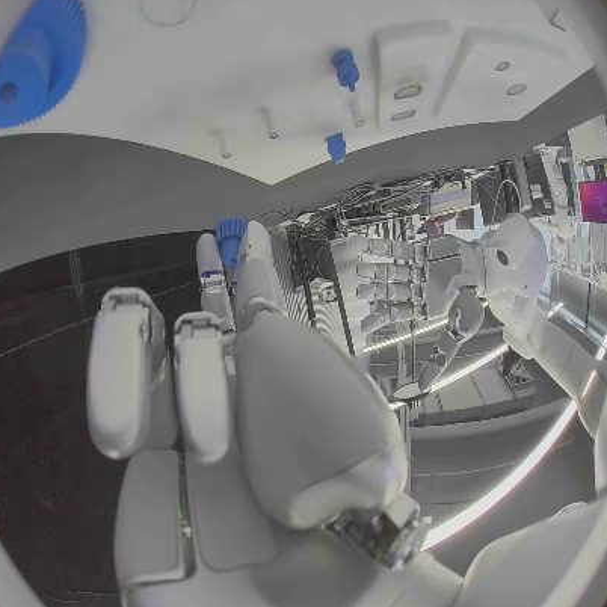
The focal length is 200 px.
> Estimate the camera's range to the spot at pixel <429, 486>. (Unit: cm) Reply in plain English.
It's about 209.5 cm away.
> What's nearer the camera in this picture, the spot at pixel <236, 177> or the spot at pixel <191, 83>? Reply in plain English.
Closer: the spot at pixel <191, 83>
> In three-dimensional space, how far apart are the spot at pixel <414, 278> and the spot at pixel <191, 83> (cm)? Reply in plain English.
roughly 27.3 cm
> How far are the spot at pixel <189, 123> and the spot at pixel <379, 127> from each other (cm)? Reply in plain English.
That's roughly 14.9 cm.
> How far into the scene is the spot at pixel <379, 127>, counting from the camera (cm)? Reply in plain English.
Looks like 14.4 cm.
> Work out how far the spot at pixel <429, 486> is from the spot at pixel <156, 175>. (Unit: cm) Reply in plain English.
Straight line: 344.6 cm.
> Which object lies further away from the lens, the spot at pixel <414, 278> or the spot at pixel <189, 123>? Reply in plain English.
The spot at pixel <414, 278>, by depth.
